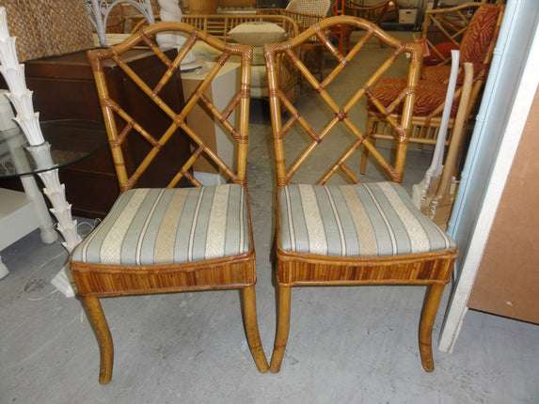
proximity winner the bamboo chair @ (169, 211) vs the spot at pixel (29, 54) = bamboo chair @ (169, 211)
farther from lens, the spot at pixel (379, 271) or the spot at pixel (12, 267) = spot at pixel (12, 267)
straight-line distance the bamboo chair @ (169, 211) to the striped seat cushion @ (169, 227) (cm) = 8
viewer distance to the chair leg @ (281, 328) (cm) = 136
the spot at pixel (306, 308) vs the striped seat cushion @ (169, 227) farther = spot at pixel (306, 308)
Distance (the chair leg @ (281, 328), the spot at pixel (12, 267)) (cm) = 115
